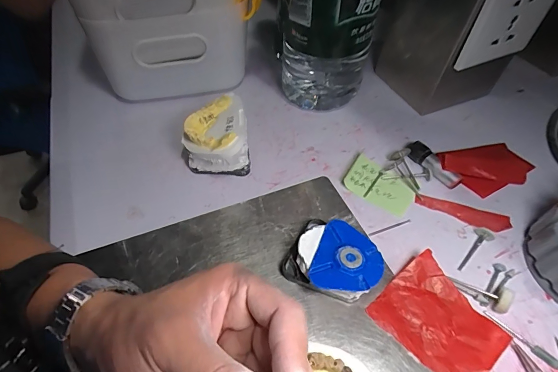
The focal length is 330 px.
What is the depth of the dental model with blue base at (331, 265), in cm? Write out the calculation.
Endpoints: (299, 234), (377, 284)
Actual span: about 7.9 cm
Span in pixels = sqrt((377 - 299)^2 + (284 - 234)^2) = 93 px
Distance = focal length * actual span / span in pixels = 330 * 7.9 / 93 = 28.0 cm
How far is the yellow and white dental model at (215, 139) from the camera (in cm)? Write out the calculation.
Endpoints: (226, 93), (226, 174)
Actual span: about 8.7 cm
Span in pixels = 174 - 93 = 81 px
Distance = focal length * actual span / span in pixels = 330 * 8.7 / 81 = 35.4 cm
